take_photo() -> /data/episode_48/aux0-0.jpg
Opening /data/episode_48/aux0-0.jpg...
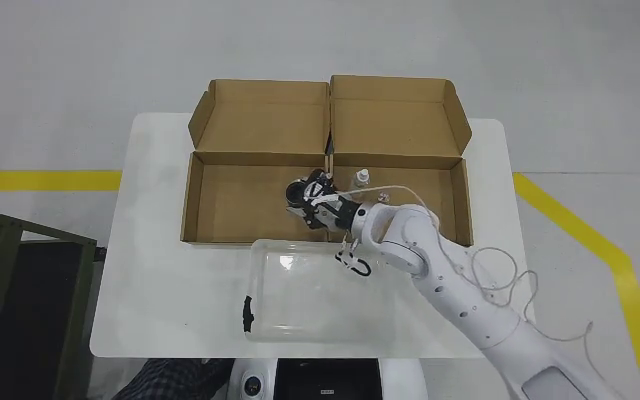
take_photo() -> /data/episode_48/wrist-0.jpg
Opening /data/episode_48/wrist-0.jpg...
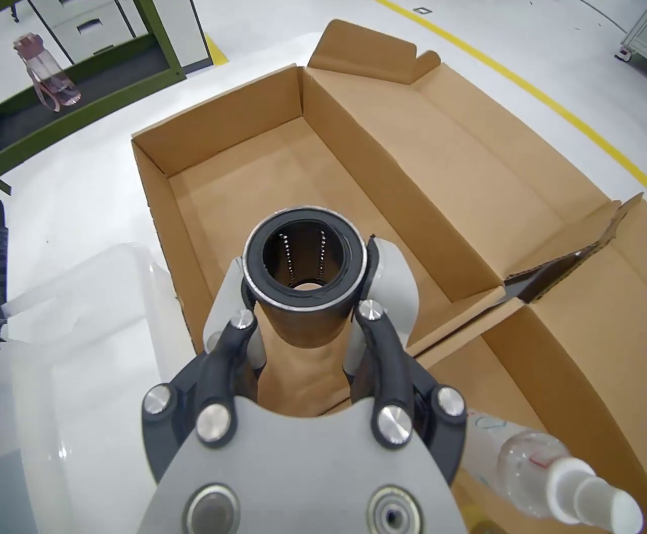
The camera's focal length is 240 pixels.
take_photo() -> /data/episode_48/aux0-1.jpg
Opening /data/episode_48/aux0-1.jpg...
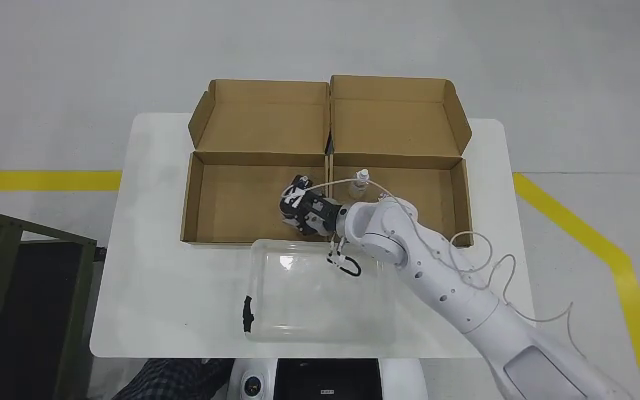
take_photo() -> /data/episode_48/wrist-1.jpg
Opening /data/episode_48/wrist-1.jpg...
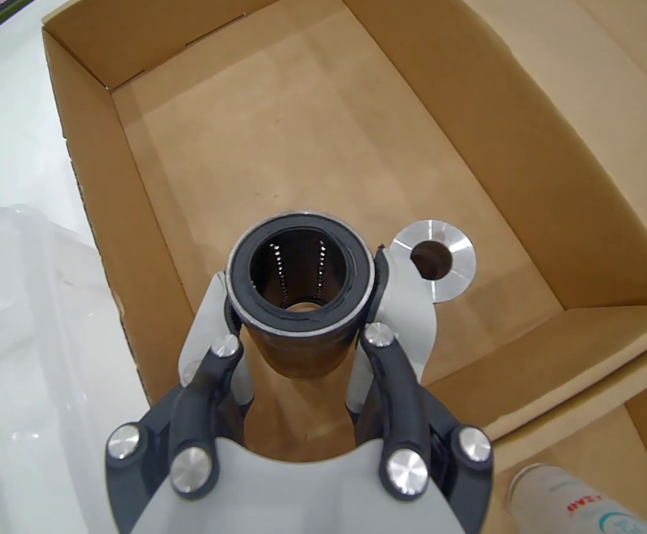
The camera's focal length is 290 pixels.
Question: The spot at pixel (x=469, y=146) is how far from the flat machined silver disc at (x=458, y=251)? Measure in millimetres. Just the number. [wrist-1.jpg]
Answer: 89

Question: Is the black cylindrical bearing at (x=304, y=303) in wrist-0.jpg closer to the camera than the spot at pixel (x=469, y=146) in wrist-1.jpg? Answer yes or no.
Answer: yes

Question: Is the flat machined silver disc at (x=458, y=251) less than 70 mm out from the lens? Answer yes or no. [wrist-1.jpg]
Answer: no

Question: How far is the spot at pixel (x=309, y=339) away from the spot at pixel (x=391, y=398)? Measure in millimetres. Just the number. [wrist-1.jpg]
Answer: 33

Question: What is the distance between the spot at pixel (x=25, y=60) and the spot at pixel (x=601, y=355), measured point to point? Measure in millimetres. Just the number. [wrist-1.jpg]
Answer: 490

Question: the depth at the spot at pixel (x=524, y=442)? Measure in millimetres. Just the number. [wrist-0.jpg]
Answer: 105

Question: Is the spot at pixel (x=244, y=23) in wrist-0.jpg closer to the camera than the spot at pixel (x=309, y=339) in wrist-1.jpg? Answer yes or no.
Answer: no

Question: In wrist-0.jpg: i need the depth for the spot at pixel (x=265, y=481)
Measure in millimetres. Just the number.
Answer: 48

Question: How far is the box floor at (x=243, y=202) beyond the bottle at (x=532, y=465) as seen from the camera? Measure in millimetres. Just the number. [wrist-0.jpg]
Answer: 195

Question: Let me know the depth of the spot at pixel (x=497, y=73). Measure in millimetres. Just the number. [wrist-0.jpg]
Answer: 1312

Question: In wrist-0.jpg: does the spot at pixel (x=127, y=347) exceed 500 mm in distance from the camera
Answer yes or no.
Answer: no

